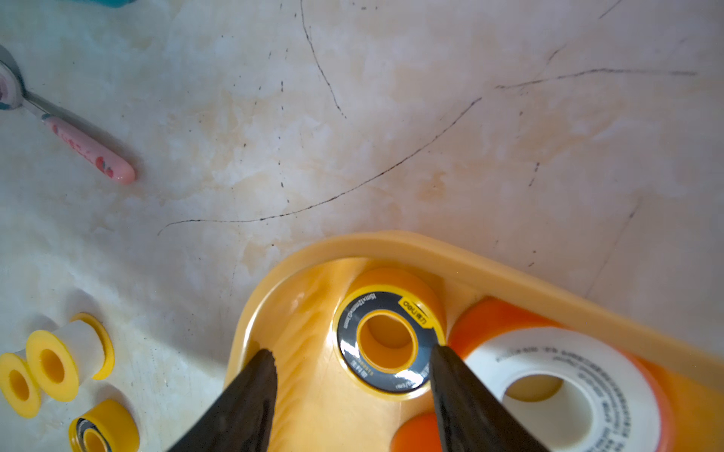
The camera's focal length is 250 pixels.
Prompt: Can you tell me how I should move the hand, sideways, vertically and forward or back, to get to the small yellow black-faced spool at <104, 430> in millimeters? A rough figure will do. Reply in plain English.
Response: 200 millimeters to the left, 142 millimeters down and 46 millimeters forward in the hand's frame.

